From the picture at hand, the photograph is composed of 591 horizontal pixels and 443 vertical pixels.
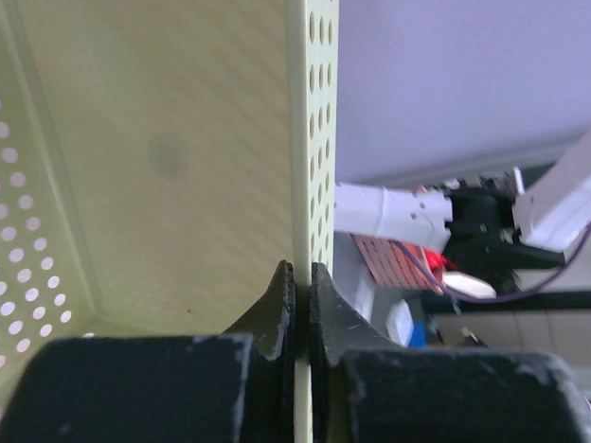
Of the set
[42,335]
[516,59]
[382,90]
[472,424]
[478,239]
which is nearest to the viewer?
[472,424]

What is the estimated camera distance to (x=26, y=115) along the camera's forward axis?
0.749ft

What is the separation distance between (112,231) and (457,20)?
60.6 centimetres

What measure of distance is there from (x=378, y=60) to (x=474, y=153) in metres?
0.28

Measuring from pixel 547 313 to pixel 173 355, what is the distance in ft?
12.30

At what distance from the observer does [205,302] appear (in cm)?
24.7

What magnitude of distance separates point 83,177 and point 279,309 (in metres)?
0.20

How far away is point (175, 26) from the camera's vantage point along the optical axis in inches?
7.18

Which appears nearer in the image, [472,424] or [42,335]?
[472,424]

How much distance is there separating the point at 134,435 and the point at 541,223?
1.525ft

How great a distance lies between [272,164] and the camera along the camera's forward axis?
0.19 metres

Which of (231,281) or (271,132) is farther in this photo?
(231,281)

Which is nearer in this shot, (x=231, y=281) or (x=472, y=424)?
(x=472, y=424)

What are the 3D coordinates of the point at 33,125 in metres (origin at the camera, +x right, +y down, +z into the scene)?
(-0.164, -0.060, 0.233)

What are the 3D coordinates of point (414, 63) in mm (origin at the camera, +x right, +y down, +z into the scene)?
(210, -279, 648)

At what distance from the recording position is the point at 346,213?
47.4 cm

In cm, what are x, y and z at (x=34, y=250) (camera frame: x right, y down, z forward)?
(-16.8, 1.9, 23.9)

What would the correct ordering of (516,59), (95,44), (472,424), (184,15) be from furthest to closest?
(516,59) → (95,44) → (184,15) → (472,424)

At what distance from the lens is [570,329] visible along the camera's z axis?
117.54 inches

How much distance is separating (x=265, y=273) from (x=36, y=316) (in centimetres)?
15.7

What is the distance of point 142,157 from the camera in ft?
0.72

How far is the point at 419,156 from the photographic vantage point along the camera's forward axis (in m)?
0.78

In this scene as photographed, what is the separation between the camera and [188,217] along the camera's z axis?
22.4 cm
